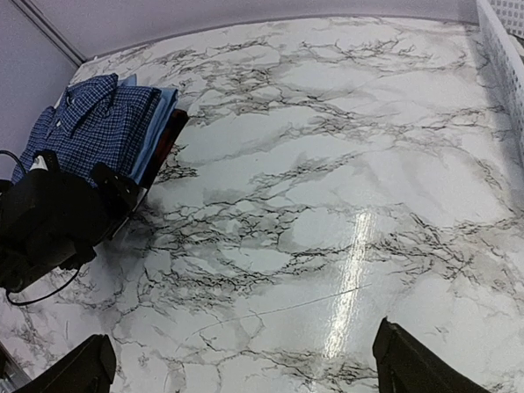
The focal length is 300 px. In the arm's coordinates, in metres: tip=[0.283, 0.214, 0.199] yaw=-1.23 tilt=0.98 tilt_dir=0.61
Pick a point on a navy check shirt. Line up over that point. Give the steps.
Navy check shirt: pixel (98, 122)
Going straight down, the gripper lands at: (311, 345)
Error right in the picture ≈ -0.225 m
Error up in the picture ≈ 0.260 m
Picture right, in the arm's axes = (cos(yaw), sin(yaw)) = (cos(-1.23), sin(-1.23)) = (0.334, -0.942)
Picture up, in the arm's axes = (-sin(yaw), cos(yaw)) = (0.942, 0.334)
Move = error right × picture right + error up × picture up = -0.225 × (0.334, -0.942) + 0.260 × (0.942, 0.334) = (0.170, 0.299) m
Target = tip + move = (0.283, 0.214) + (0.170, 0.299) = (0.453, 0.513) m
Length of the move = √(0.170² + 0.299²) = 0.344 m
Lined up to begin with (within 0.02 m)? 0.344 ≥ 0.02, so no
